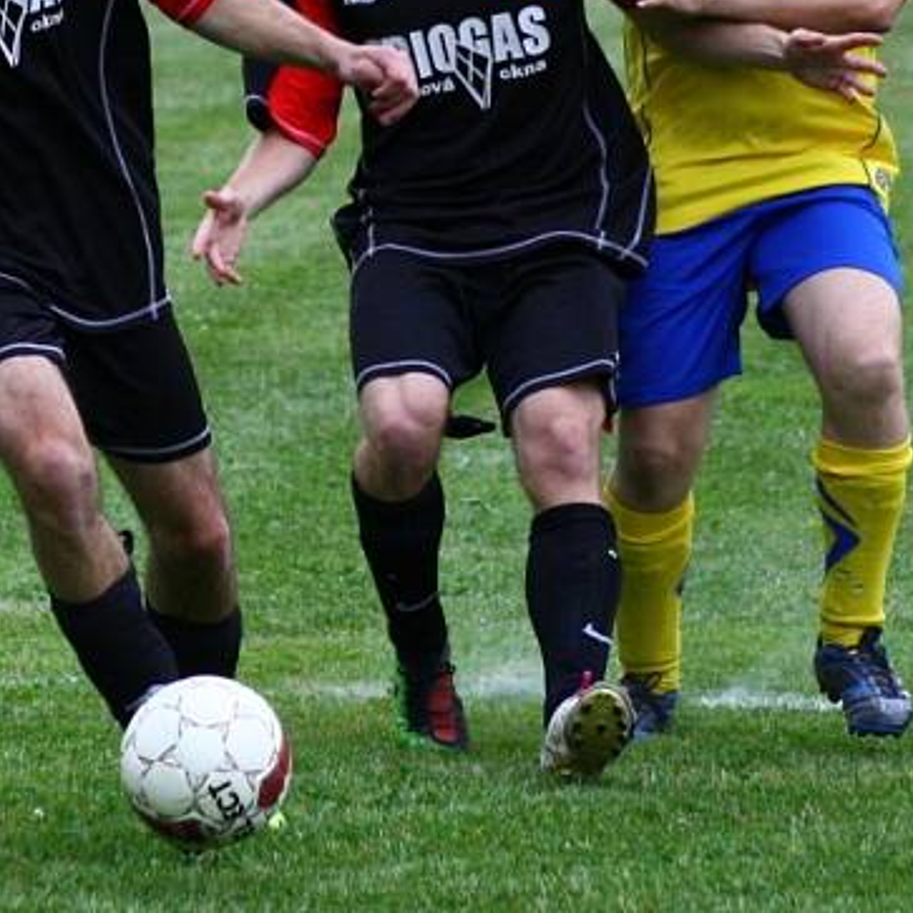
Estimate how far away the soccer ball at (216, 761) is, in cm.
1054.7
